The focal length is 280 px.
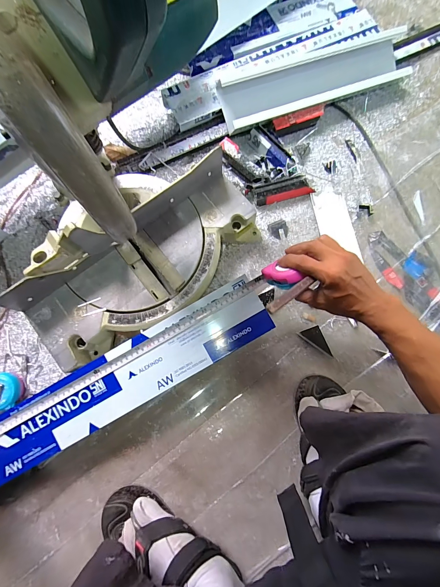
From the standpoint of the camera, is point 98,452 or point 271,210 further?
point 271,210

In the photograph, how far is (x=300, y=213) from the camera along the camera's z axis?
0.619 m

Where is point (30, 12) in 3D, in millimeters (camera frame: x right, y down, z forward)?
(-146, -216, 216)

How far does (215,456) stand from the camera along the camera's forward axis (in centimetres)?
51.5

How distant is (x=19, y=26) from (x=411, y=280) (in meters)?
0.691

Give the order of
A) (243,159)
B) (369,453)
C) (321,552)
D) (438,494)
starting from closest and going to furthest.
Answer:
(438,494), (369,453), (321,552), (243,159)

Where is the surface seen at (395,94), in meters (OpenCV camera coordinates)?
(0.435, -0.493, 0.691)

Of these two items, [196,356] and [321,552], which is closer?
[321,552]

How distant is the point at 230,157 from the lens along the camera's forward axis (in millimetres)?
613

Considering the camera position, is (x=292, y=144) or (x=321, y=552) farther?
(x=292, y=144)

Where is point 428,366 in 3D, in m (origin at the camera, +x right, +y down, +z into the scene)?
(0.255, 0.089, 0.341)

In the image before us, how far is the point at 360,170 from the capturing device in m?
0.641

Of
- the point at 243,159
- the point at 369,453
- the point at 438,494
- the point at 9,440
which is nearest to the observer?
the point at 438,494

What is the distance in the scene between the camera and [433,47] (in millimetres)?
708

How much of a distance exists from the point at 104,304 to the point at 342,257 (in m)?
0.397

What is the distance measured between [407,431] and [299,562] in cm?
20.3

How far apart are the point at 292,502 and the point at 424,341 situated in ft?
0.911

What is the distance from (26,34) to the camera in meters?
0.216

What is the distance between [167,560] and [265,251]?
56.1cm

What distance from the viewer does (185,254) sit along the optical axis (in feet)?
1.715

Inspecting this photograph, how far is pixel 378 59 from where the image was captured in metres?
0.683

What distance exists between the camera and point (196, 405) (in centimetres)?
53.3

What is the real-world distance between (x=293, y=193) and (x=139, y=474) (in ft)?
2.076
